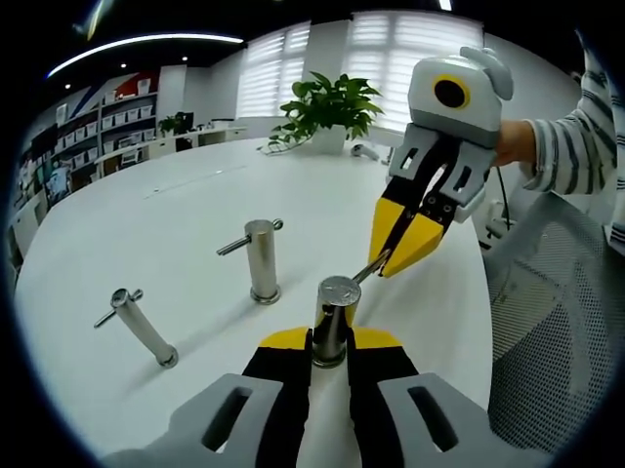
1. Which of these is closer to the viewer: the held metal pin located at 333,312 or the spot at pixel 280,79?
The held metal pin located at 333,312 is nearer.
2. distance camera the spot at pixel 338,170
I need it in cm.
The depth is 56.5 cm.
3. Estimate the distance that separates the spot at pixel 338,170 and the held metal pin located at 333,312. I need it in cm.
Close to 52.7 cm.
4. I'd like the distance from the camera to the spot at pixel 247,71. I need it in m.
I'd say 2.865 m.
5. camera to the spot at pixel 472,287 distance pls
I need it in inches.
It's about 7.7 in away.
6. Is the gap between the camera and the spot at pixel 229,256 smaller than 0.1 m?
No
